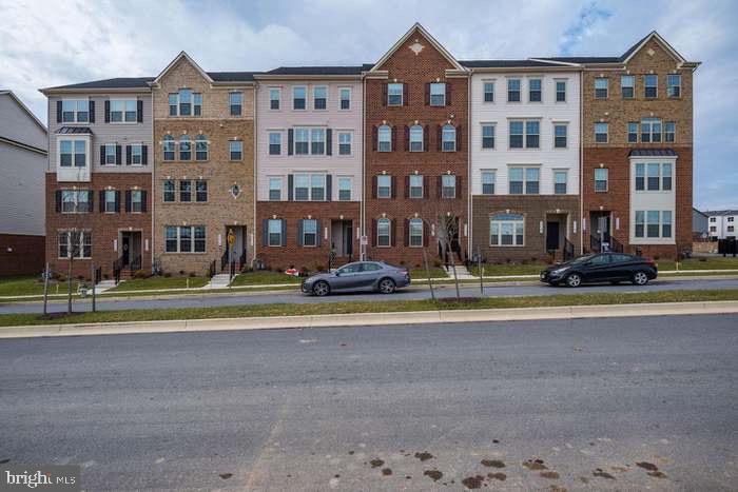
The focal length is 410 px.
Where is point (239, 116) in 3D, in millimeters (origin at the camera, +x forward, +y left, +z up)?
(28297, 8870, 8906)

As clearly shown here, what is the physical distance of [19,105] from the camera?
111 feet

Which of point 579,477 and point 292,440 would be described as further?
point 292,440

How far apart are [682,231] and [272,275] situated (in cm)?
2687

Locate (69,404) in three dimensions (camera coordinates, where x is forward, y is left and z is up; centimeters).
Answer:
(550, 400, -211)

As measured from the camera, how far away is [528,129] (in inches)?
1093

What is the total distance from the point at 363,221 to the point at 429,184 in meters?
5.11

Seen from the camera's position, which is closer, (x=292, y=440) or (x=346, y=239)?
(x=292, y=440)

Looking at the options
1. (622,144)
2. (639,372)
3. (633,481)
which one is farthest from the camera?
(622,144)

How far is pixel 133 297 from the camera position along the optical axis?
763 inches

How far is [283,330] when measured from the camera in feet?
32.4

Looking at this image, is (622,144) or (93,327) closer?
(93,327)

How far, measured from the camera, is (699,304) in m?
10.7

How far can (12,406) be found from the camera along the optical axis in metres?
5.44

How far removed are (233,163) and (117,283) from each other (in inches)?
414

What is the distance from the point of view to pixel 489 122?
27734 millimetres

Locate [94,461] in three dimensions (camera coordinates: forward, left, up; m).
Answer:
(4.00, 2.66, -2.10)

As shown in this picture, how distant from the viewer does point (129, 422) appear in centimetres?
486

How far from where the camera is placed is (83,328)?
10359mm

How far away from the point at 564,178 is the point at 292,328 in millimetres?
23926

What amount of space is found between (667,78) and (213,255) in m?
32.6

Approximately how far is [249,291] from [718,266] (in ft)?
85.0

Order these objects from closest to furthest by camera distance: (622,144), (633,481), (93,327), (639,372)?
(633,481)
(639,372)
(93,327)
(622,144)
